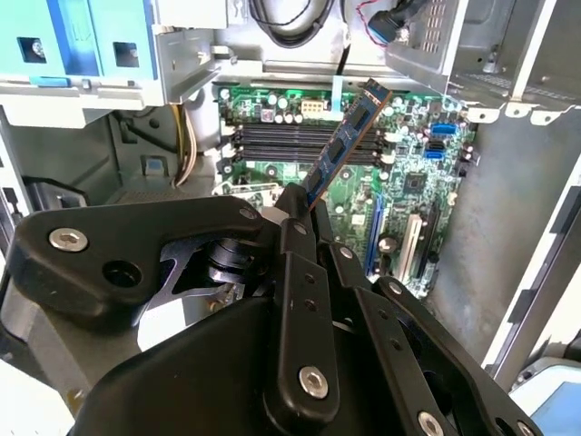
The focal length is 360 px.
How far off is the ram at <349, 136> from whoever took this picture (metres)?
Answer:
0.140
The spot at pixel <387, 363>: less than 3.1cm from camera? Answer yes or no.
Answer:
No
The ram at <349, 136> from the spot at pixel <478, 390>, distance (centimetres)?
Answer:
9.4
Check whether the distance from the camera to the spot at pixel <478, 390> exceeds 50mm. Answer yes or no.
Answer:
Yes
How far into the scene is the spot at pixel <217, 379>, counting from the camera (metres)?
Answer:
0.063
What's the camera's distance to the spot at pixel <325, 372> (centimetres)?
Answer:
6.7
